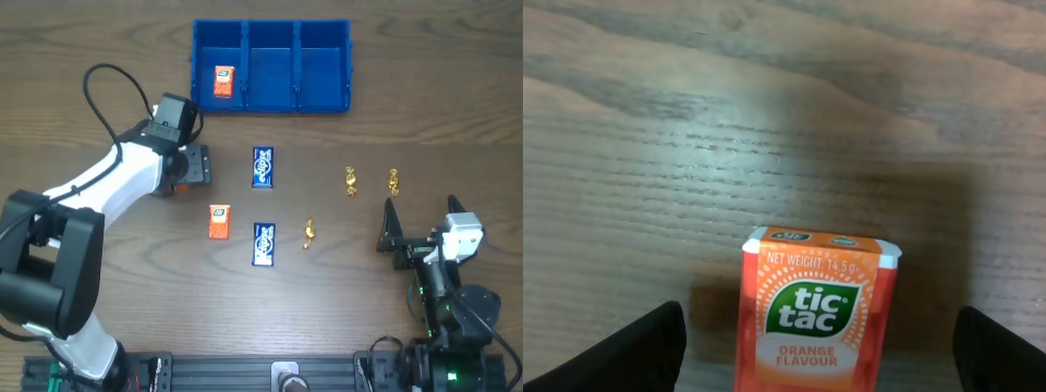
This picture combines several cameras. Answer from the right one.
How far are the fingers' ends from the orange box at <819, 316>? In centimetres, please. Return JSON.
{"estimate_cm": 1.2}
